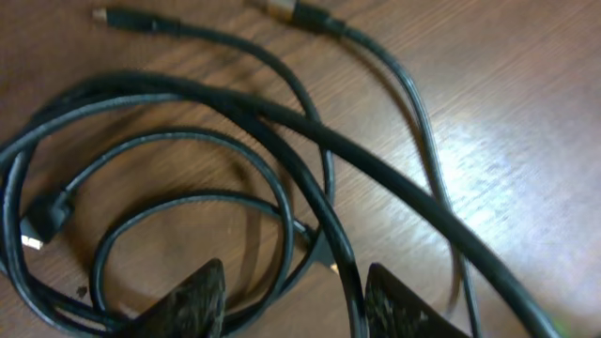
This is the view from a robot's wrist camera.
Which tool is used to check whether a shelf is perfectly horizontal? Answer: A spirit level
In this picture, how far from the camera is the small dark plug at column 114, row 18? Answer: roughly 13.9 cm
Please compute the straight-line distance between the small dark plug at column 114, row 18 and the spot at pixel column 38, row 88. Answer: roughly 4.7 cm
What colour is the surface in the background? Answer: Brown
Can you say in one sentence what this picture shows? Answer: Several dark cables with plugs on their ends lie looped and tangled on a brown surface, with the dark fingers of a gripper at the bottom edge.
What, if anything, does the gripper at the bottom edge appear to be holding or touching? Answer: A dark cable passes between the gripper's fingers, but it isn't clear whether they are gripping it.
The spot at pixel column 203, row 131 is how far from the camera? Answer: roughly 15.1 cm
